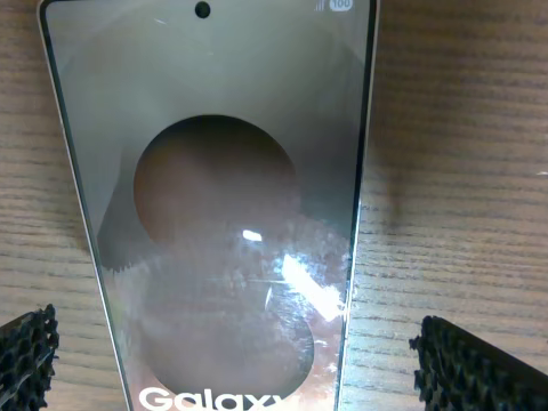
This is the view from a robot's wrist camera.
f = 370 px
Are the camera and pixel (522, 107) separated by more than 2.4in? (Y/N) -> Y
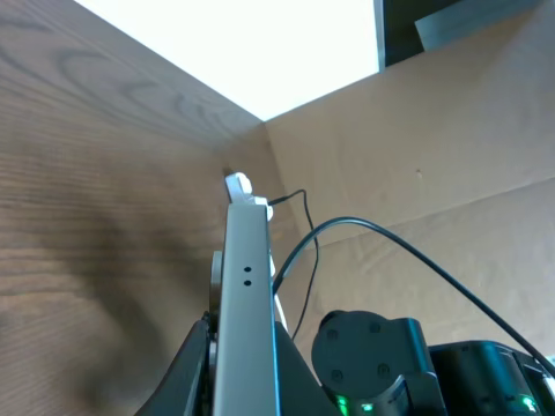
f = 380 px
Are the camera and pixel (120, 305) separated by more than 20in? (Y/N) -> N
